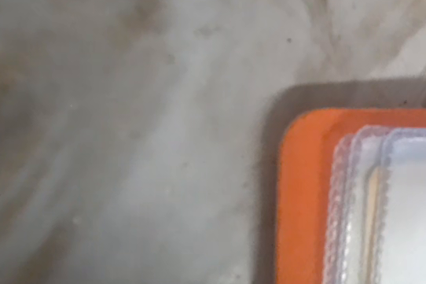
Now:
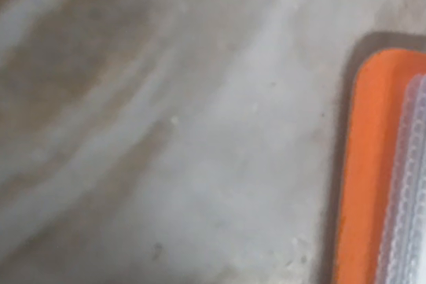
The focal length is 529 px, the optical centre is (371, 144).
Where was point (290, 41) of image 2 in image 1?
[200, 116]
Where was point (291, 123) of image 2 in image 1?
[210, 199]
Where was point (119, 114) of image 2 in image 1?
[13, 225]
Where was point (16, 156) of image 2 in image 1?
out of view
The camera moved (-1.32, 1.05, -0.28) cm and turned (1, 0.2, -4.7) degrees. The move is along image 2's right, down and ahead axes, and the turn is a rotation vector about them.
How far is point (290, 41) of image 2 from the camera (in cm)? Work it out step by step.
In image 1: (200, 116)
Lens distortion: small, but non-square pixels can throw off triangulation
Estimated depth ≈ 8.3 cm
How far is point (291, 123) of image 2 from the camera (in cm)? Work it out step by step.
In image 1: (210, 199)
Lens distortion: small, but non-square pixels can throw off triangulation
Estimated depth ≈ 8.5 cm
